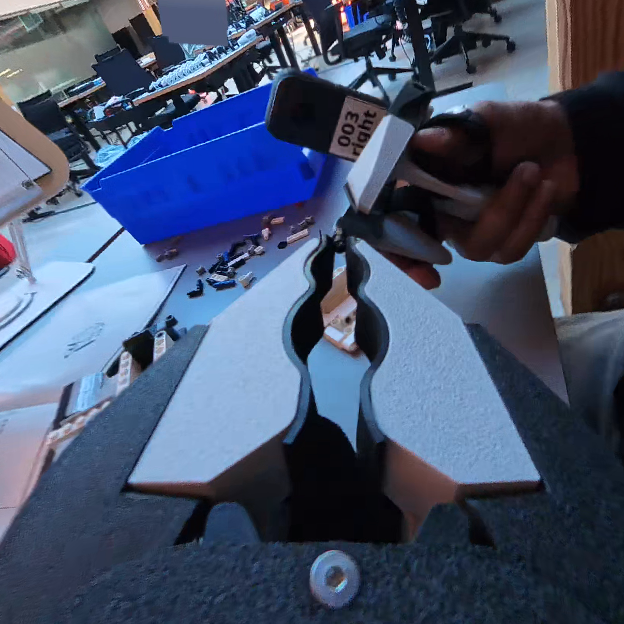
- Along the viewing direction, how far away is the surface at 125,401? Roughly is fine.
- 0.08 m
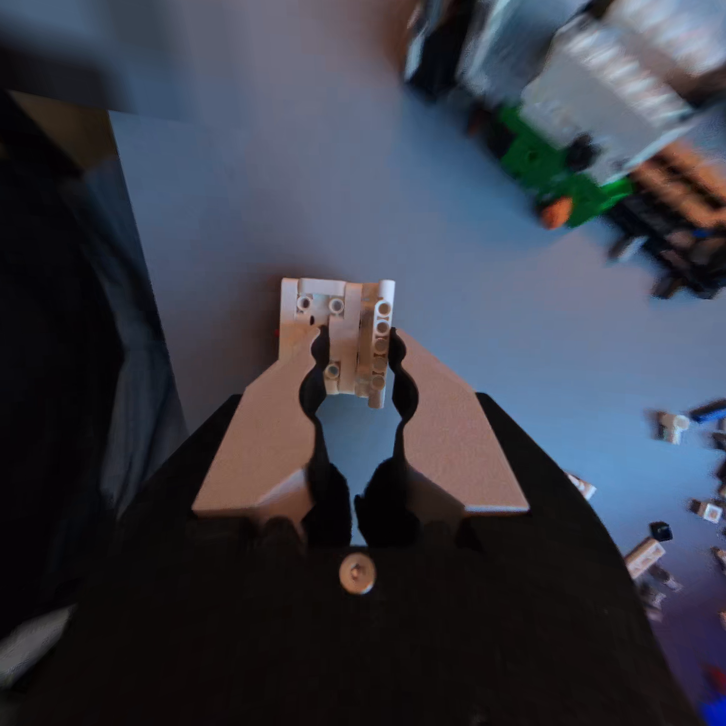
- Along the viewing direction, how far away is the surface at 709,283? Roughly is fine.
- 0.16 m
